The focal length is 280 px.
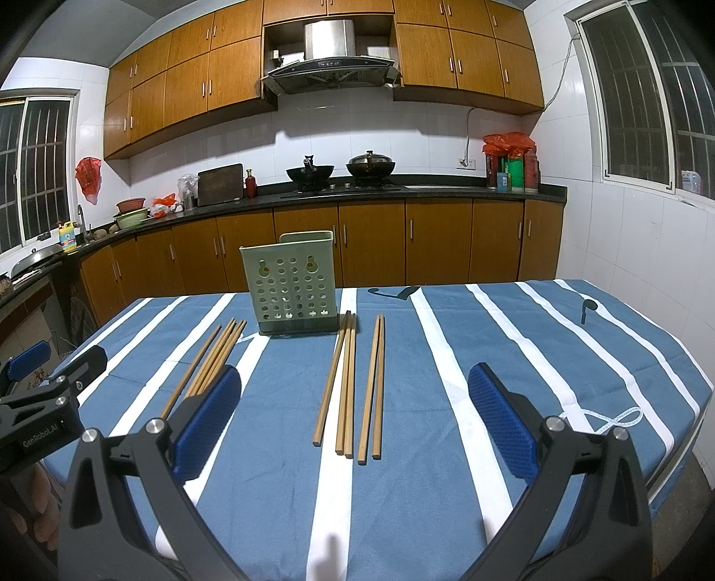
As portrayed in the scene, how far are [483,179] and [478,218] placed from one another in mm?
670

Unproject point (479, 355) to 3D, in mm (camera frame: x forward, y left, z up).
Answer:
(332, -164, -85)

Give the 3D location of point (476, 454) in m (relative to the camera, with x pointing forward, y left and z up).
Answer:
(0.196, -0.107, -0.145)

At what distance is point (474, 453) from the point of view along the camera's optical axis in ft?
0.647

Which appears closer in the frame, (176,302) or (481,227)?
(176,302)

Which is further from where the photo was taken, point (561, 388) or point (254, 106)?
point (254, 106)

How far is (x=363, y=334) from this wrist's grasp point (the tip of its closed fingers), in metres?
0.273

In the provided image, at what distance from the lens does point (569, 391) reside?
0.238 m

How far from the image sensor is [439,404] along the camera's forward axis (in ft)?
0.859

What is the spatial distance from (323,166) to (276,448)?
160.8 cm

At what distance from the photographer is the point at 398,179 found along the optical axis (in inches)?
75.19

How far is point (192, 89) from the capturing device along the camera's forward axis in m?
1.270

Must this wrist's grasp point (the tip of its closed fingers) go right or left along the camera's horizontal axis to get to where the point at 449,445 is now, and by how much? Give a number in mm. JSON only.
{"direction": "right", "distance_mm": 84}

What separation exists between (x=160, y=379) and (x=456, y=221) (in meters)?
1.560

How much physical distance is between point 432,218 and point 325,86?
1.245m

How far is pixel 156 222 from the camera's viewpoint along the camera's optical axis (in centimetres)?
150.1

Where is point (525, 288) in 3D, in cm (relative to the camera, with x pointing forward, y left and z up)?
(52.6, -37.7, 0.7)

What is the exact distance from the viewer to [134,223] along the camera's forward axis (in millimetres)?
1687

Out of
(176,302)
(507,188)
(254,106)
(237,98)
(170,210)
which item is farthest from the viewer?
(170,210)

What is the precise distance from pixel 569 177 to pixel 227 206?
7.428ft

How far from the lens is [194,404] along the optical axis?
78 millimetres

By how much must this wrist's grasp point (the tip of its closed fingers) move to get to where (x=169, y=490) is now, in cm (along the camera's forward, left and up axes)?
(-8.9, 4.5, -1.1)

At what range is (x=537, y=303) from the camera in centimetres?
45.8

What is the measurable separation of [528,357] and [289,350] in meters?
0.332

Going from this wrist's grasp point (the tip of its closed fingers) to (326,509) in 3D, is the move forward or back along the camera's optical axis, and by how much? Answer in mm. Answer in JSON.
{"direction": "forward", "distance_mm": 32}

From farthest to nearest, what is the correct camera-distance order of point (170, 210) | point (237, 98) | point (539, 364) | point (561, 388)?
point (170, 210) > point (237, 98) > point (539, 364) > point (561, 388)

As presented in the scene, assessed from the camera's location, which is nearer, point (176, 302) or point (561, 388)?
point (561, 388)
